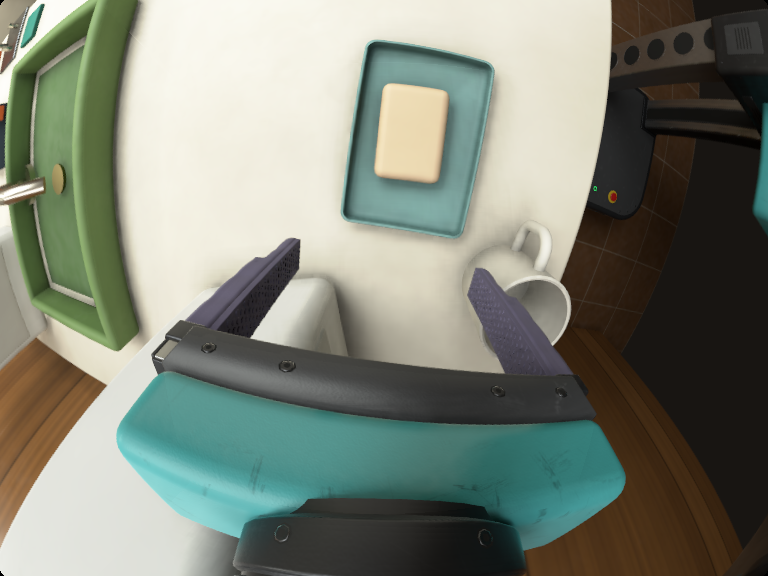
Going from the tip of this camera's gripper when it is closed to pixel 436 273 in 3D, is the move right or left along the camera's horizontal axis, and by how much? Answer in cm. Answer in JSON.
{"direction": "right", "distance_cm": 5.5}

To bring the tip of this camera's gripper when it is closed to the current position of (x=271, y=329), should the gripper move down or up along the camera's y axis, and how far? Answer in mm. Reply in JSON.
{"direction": "down", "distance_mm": 47}

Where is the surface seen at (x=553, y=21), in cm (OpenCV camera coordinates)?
(18.1, -28.4, 17.2)

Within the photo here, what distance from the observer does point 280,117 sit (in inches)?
9.39

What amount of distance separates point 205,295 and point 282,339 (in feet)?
0.531

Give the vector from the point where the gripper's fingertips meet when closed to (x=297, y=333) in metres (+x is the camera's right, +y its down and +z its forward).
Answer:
(-0.067, 0.049, 0.001)

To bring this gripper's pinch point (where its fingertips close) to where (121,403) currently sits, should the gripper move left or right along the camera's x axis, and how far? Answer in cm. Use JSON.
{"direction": "left", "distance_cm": 18.9}

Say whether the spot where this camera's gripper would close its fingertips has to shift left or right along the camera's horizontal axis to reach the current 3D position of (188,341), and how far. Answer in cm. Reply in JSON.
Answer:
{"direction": "left", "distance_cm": 5.9}

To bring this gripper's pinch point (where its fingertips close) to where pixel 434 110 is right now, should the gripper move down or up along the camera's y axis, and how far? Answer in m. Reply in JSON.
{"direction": "up", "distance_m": 0.138}

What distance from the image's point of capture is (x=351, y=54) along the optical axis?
0.210 m

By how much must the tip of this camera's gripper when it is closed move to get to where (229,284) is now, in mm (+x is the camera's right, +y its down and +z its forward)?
(-75, 13, -85)

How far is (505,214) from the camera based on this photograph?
0.275m

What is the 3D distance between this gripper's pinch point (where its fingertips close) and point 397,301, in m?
0.121

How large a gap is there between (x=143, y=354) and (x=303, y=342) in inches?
6.06

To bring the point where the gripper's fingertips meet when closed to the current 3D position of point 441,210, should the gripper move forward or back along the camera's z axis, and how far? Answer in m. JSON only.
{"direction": "forward", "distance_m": 0.067}

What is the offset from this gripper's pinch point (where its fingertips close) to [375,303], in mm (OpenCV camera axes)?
(-12, 32, 119)

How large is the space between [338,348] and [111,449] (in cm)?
23.3

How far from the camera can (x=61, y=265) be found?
0.319 metres

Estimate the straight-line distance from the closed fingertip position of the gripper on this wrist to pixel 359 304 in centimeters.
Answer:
12.8

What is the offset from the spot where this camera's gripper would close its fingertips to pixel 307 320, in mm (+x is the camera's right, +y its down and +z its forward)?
(-65, 41, 21)
